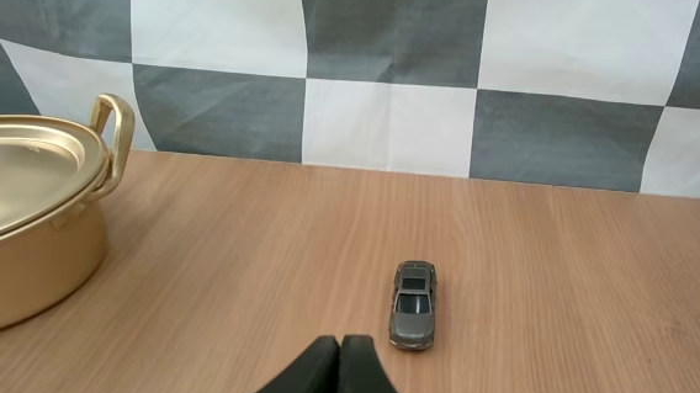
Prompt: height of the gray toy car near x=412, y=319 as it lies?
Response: 2.3 centimetres

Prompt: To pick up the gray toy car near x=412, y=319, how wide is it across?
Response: 2.5 centimetres

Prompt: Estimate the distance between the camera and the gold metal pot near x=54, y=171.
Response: 29.6 centimetres

